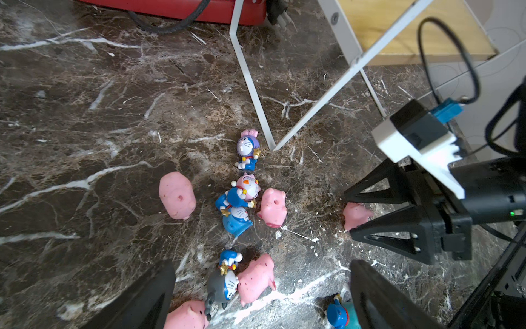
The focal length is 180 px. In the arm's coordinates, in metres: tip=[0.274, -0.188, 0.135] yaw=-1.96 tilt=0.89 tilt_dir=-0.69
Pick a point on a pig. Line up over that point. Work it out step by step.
Pig: pixel (256, 279)
Going straight down, the gripper lands at: (224, 253)
Offset right in the image ≈ 0.032 m
Offset up in the image ≈ -0.022 m
Image right, in the arm's axes = (cos(yaw), sin(yaw)) = (cos(-1.96), sin(-1.96)) = (-0.379, -0.925)
Image up, in the arm's axes = (-sin(yaw), cos(yaw)) = (0.925, -0.379)
Move = offset right * image right + offset up * image up = 0.032 * (-0.379, -0.925) + (-0.022) * (0.925, -0.379) = (-0.032, -0.021) m
Goal = tip + move = (0.274, -0.188) + (-0.032, -0.021) = (0.242, -0.209) m
Length of the move = sqrt((-0.032)^2 + (-0.021)^2) = 0.038 m
Already lined up (within 0.02 m)? 0.038 >= 0.02, so no
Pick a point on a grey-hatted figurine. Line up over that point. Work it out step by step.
Grey-hatted figurine: pixel (223, 286)
Going straight down, the gripper lands at: (224, 253)
Offset right in the image ≈ -0.002 m
Offset up in the image ≈ -0.025 m
Image right, in the arm's axes = (cos(yaw), sin(yaw)) = (cos(-1.96), sin(-1.96)) = (-0.379, -0.925)
Image up, in the arm's axes = (-sin(yaw), cos(yaw)) = (0.925, -0.379)
Move = offset right * image right + offset up * image up = -0.002 * (-0.379, -0.925) + (-0.025) * (0.925, -0.379) = (-0.022, 0.011) m
Goal = tip + move = (0.274, -0.188) + (-0.022, 0.011) = (0.252, -0.177) m
Length of the move = sqrt((-0.022)^2 + 0.011^2) = 0.025 m
Already lined up (within 0.02 m)? 0.025 >= 0.02, so no
